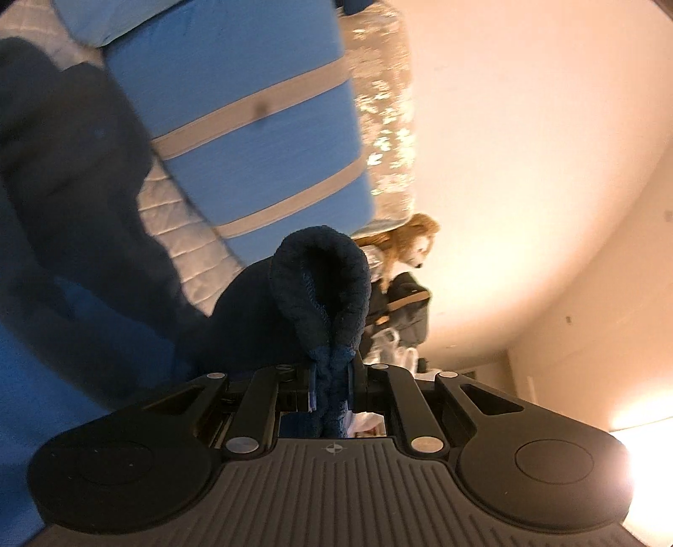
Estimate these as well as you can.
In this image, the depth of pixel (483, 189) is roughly 107 centimetres.
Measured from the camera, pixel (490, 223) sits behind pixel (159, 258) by 89 centimetres.
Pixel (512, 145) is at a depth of 89 centimetres.
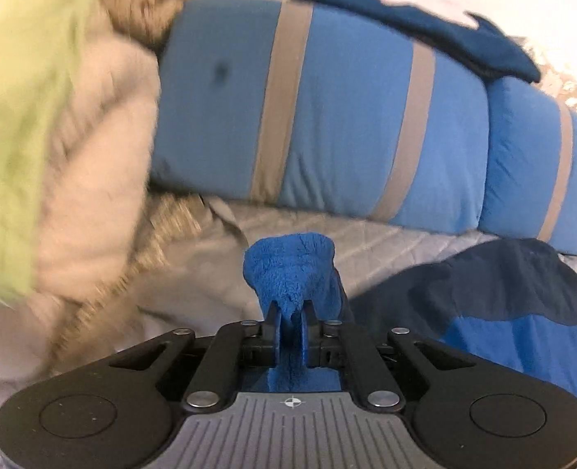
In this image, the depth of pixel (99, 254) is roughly 30 centimetres.
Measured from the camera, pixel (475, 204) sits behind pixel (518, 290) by 15 centimetres.
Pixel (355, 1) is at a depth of 38 centimetres.
